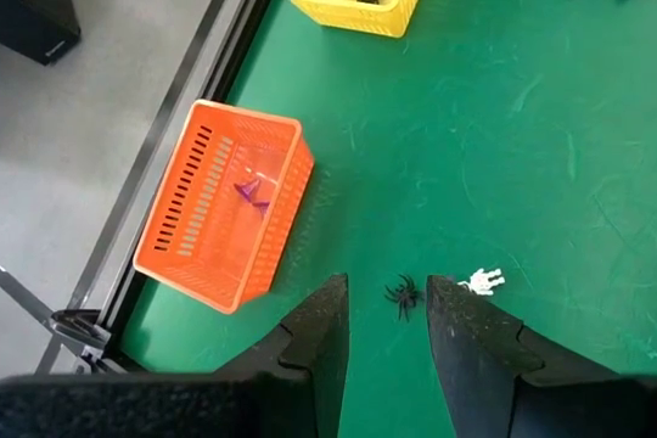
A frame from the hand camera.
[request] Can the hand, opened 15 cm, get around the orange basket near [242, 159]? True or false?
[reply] True
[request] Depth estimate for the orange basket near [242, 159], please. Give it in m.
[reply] I'd estimate 0.371 m.
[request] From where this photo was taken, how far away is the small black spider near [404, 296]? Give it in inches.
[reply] Approximately 11.8 in.
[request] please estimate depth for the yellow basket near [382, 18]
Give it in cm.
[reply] About 31.5 cm from the camera.
